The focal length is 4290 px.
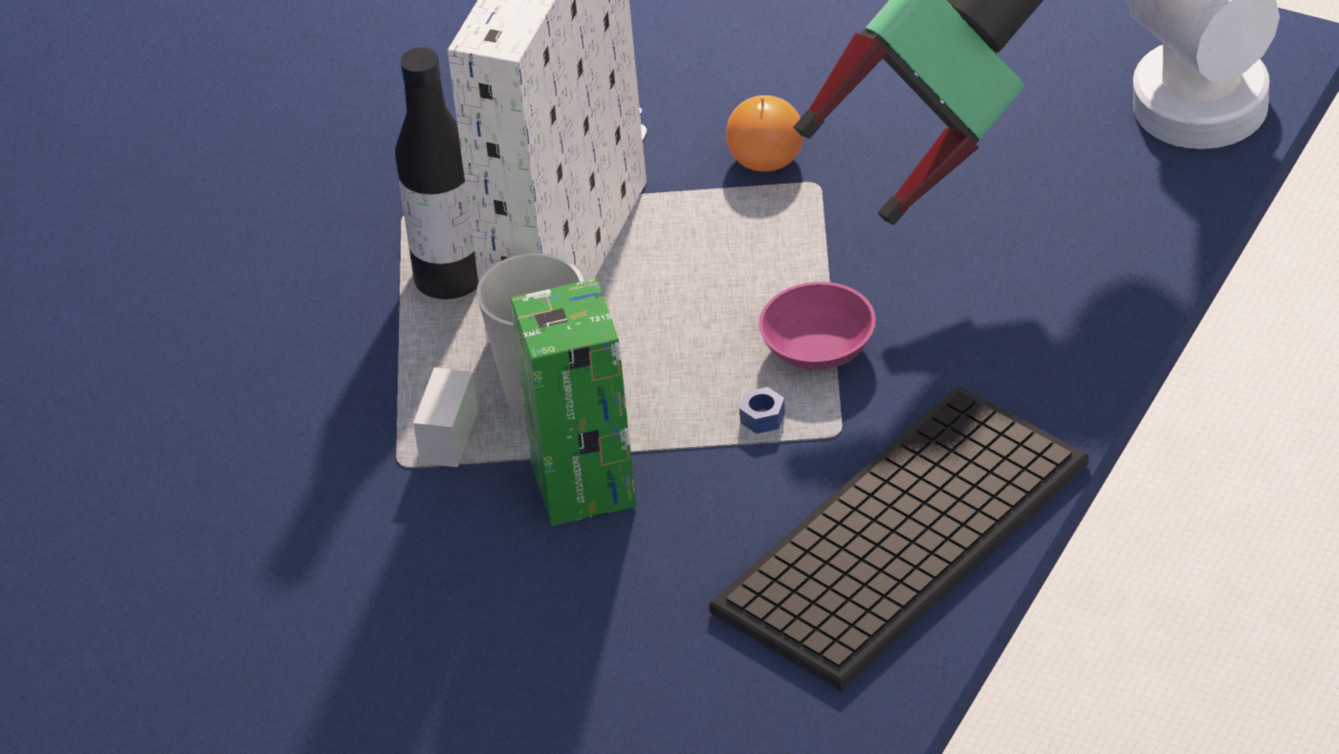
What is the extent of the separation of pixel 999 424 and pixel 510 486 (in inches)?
15.24

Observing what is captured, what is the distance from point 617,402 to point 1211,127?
2.067ft

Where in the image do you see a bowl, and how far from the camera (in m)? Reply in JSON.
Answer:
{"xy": [817, 324], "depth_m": 3.471}

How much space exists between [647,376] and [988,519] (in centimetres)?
32.7

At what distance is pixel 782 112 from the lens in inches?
141.24

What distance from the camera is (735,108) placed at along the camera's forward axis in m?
3.682

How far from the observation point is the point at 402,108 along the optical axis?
3713 mm

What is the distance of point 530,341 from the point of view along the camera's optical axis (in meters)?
3.222

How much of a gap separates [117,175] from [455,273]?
35.1 cm

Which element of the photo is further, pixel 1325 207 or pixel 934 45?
pixel 1325 207

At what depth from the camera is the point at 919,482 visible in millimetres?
3318

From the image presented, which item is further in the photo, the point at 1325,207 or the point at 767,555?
the point at 1325,207

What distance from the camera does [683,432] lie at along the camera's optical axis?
11.146ft

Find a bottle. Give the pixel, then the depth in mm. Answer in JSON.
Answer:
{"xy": [433, 184], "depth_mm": 3442}

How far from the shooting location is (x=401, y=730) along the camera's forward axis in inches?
125.67

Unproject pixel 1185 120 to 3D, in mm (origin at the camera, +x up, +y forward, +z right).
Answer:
(214, 3582, 431)

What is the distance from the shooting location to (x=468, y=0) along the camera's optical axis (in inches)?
150.18

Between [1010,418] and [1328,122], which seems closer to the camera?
[1010,418]

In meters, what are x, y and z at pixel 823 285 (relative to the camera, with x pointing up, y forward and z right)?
(0.074, 3.467, 0.125)
